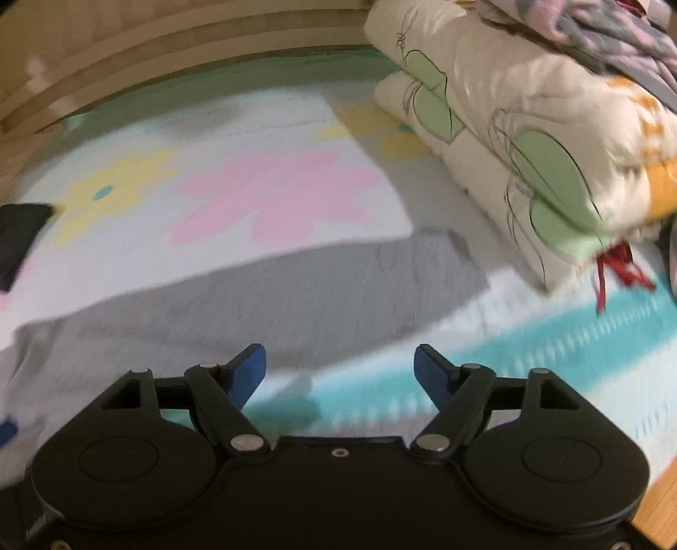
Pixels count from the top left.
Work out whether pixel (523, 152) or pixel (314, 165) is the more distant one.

pixel (314, 165)

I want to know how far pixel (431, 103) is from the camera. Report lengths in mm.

399

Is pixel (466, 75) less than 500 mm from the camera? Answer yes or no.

Yes.

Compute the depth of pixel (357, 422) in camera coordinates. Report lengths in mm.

240

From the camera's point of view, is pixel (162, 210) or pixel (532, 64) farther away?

pixel (162, 210)

